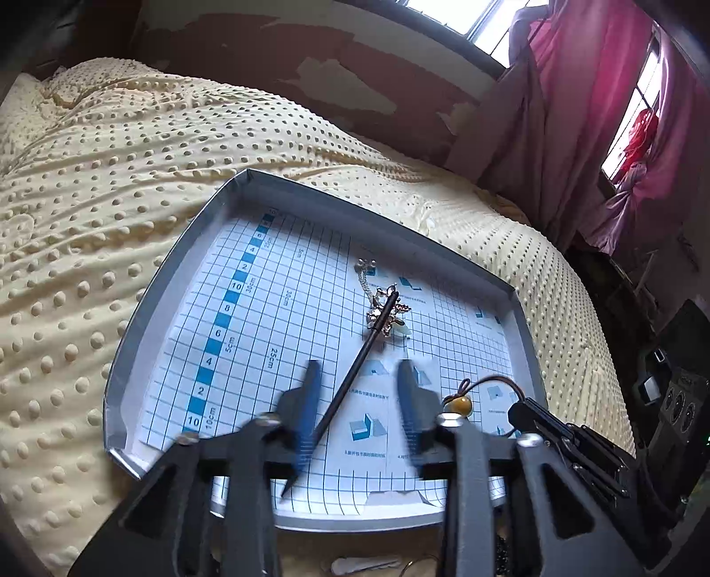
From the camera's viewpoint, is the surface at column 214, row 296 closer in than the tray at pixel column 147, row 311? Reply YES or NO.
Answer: NO
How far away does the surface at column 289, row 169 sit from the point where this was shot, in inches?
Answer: About 13.1 in.
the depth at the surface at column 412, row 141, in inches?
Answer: Somewhere near 33.1 in.
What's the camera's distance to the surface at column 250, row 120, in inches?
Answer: 11.5 in from the camera.
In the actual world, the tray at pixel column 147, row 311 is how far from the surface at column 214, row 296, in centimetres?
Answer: ~5.4 cm
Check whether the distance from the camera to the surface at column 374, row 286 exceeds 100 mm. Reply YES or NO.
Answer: YES
